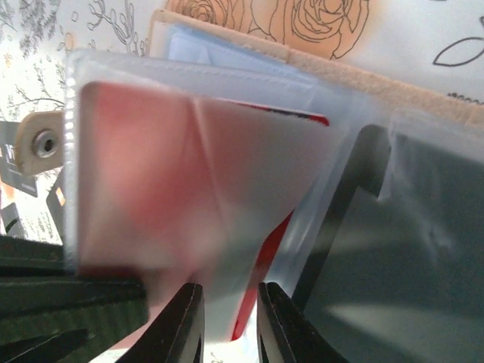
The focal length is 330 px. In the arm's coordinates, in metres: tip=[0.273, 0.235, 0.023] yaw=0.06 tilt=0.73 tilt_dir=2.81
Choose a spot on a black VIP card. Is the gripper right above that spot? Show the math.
Black VIP card: pixel (5, 128)
Going straight down, the gripper lands at: (244, 293)
Gap right in the picture ≈ -0.244 m
Gap up in the picture ≈ 0.050 m
Picture right, in the arm's axes = (cos(yaw), sin(yaw)) = (cos(0.06), sin(0.06)) = (0.998, 0.060)
Picture up, in the arm's axes = (-sin(yaw), cos(yaw)) = (-0.060, 0.998)
Move = gap right × picture right + gap up × picture up = -0.244 × (0.998, 0.060) + 0.050 × (-0.060, 0.998) = (-0.247, 0.035) m
Target = tip + move = (0.273, 0.235) + (-0.247, 0.035) = (0.026, 0.270) m
Distance to move = √((-0.247)² + 0.035²) = 0.249 m
Lined up (within 0.02 m)? 0.249 ≥ 0.02, so no
